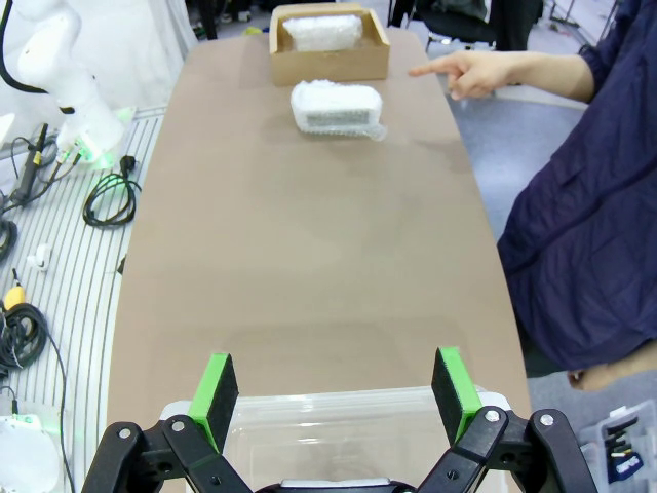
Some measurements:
From the lens, the spot at pixel [422, 278] is about 0.53 meters away.
The spot at pixel [586, 435] appears at a camera distance of 1.12 meters.
Given the spot at pixel [534, 255] and the spot at pixel [336, 70], the farther one from the lens is the spot at pixel [336, 70].
From the lens, the spot at pixel [305, 201] is about 0.60 meters away.
Of the spot at pixel [235, 27] and the spot at pixel [38, 289], the one nearer the lens is the spot at pixel [38, 289].
The real-world distance between the spot at pixel [305, 201] and the spot at pixel [422, 278] is approximately 0.22 meters.
The distance from the spot at pixel [38, 289] to the spot at pixel [235, 27] is 2.53 meters.
